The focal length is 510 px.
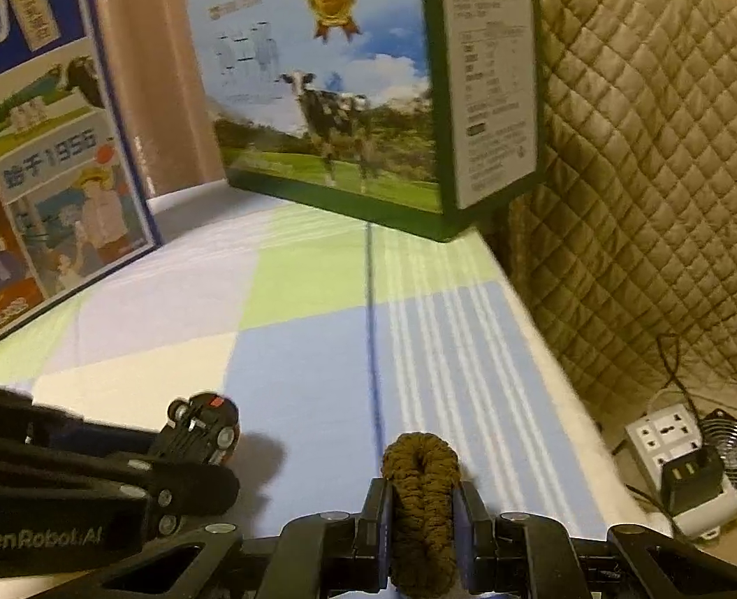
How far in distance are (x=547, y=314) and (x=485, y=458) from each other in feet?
1.236

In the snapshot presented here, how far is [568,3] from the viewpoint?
40.9 centimetres

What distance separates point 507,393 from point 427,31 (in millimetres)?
196

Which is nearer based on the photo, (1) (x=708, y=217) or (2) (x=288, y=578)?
(2) (x=288, y=578)

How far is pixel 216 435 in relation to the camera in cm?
18.5

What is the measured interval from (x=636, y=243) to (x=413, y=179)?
0.328m

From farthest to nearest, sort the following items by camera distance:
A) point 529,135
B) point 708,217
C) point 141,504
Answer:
point 708,217, point 529,135, point 141,504

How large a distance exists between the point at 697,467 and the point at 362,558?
442 millimetres

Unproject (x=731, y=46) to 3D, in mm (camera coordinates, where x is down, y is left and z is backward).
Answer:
(-294, -376, -417)

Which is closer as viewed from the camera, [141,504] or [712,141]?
[141,504]

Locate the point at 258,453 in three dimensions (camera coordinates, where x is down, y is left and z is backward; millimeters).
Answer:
(64, 47, -211)

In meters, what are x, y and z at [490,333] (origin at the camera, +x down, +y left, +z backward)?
(0.016, -0.060, -0.252)

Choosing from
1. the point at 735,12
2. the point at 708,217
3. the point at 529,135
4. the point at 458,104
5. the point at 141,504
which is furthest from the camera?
the point at 708,217

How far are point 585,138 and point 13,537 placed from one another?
1.670 ft

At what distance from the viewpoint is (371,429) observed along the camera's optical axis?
0.696ft

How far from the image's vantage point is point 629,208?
0.498 metres

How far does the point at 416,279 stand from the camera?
302 millimetres

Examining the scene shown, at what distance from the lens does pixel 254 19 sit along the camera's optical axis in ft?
1.158

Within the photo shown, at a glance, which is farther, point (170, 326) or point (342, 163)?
point (342, 163)

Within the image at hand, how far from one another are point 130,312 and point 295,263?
119mm

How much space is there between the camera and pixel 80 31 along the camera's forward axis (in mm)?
304

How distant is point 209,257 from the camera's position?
0.377 m

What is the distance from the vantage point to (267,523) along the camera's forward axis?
7.12 inches
